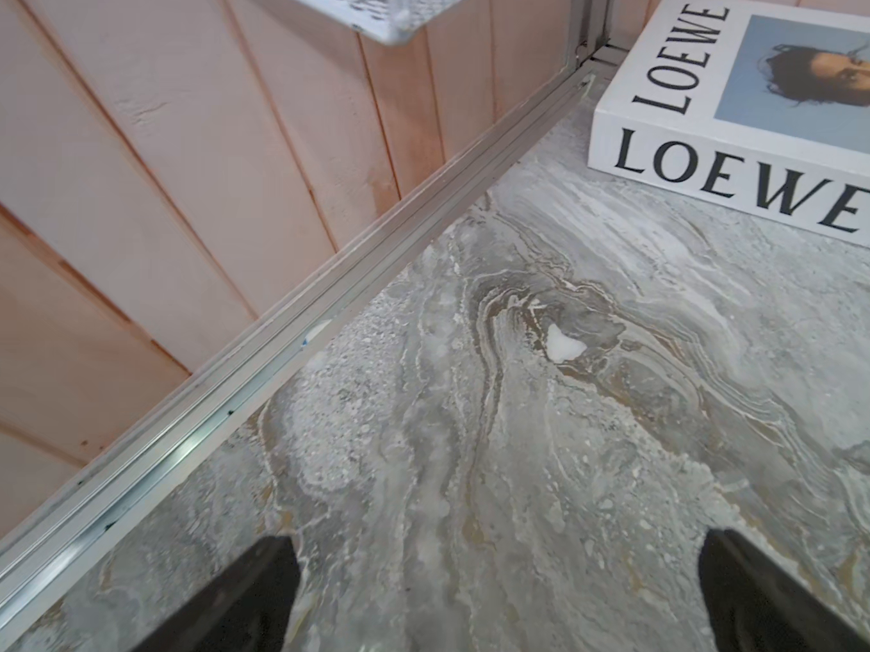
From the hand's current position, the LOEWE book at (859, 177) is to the right.
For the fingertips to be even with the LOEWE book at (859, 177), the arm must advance 0.158 meters.
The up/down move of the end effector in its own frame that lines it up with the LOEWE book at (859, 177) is 0.044 meters up.
